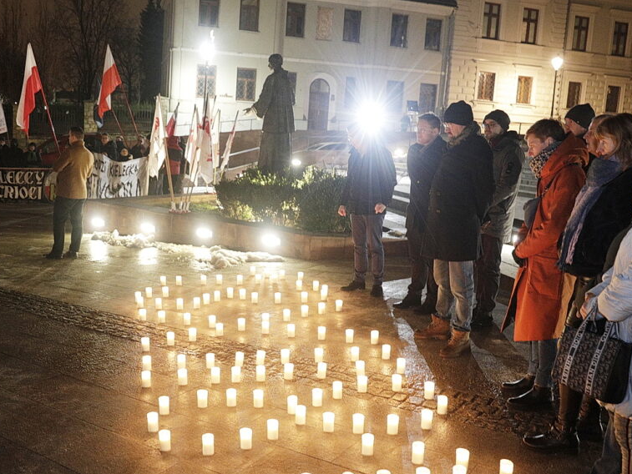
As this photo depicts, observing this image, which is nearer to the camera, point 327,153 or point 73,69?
point 327,153

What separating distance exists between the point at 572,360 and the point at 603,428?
5.40 feet

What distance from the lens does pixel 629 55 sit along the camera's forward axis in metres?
45.0

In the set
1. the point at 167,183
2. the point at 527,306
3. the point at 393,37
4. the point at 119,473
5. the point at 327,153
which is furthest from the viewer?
the point at 393,37

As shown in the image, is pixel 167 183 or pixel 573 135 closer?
pixel 573 135

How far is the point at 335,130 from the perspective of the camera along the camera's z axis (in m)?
37.3

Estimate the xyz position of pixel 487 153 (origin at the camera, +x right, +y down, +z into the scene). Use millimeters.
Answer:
(1454, -716, 5971)

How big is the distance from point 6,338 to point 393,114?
120ft

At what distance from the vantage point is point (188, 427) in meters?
4.49

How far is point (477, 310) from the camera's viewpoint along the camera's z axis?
7.19 meters

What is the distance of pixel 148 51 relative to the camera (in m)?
64.9

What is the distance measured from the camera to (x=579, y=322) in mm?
3769

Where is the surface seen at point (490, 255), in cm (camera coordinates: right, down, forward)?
(177, 19, 714)

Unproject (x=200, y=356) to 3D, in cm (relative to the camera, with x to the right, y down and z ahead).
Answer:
(-102, 106, 598)

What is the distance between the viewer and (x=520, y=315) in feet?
16.0

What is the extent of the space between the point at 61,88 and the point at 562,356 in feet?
154

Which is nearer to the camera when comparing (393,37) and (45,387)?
(45,387)

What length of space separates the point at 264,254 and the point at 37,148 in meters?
18.7

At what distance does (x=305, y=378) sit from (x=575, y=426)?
2070 mm

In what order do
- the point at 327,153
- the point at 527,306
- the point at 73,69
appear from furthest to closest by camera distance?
the point at 73,69 → the point at 327,153 → the point at 527,306

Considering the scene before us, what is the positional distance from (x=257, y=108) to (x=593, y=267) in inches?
338

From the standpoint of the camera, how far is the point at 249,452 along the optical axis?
417cm

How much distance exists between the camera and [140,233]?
1236cm
